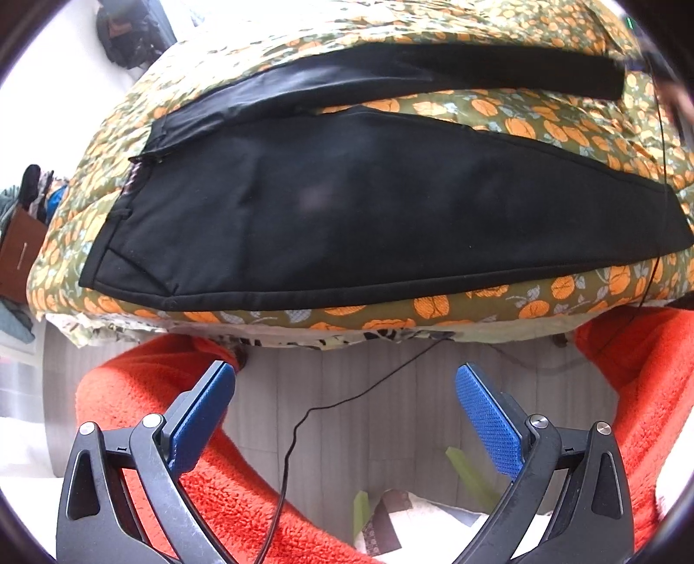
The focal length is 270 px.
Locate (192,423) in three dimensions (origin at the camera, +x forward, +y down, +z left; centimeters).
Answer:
(6.8, 4.4, 4.9)

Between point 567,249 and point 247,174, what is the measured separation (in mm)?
297

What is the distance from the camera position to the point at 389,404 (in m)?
0.57

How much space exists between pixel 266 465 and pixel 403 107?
30.41 inches

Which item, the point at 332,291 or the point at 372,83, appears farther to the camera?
the point at 372,83

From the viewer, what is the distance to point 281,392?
60.0cm

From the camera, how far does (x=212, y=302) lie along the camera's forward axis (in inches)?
7.43

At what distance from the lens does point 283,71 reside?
12.18 inches

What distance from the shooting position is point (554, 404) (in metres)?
0.49

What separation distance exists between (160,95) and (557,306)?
2.617 feet

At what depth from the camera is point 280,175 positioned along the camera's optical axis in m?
0.22

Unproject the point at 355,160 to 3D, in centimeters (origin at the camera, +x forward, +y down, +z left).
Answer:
(21.5, -11.1, -1.0)

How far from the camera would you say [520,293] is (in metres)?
0.18

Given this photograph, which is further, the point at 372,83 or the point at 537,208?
the point at 372,83

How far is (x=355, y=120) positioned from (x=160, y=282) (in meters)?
0.24

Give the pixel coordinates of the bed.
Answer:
(564, 130)

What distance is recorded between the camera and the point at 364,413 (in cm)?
56.6

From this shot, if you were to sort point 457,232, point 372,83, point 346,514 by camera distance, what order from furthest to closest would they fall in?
point 346,514, point 372,83, point 457,232
